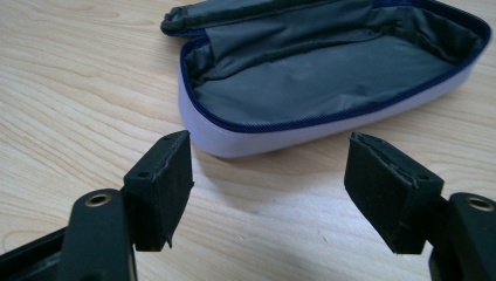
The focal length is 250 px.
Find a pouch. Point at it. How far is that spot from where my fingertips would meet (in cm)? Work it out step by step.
Where the fingertips would meet: pixel (267, 159), depth: about 11.2 cm
Pouch: pixel (300, 69), depth: about 22.2 cm
Forward = object depth - fingertip depth = 22.2 - 11.2 = 11.0 cm
Right of the fingertips: about 3.7 cm
Down from the fingertips: about -7.1 cm
Distance = sqrt(forward^2 + right^2 + down^2) = sqrt(11.0^2 + 3.7^2 + (-7.1)^2) = 13.6 cm
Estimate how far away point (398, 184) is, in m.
0.074
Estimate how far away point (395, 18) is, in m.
0.236
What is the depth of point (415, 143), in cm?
17.8
